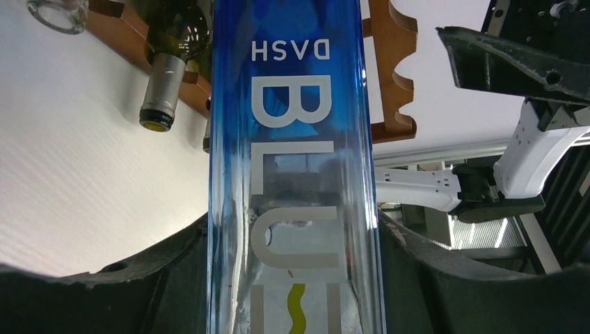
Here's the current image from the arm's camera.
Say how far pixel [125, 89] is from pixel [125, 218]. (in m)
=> About 0.120 m.
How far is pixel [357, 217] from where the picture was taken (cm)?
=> About 10.1 cm.
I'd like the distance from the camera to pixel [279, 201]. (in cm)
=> About 10.1 cm.
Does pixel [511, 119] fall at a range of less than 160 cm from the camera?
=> Yes.
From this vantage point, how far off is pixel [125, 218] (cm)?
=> About 26.2 cm.
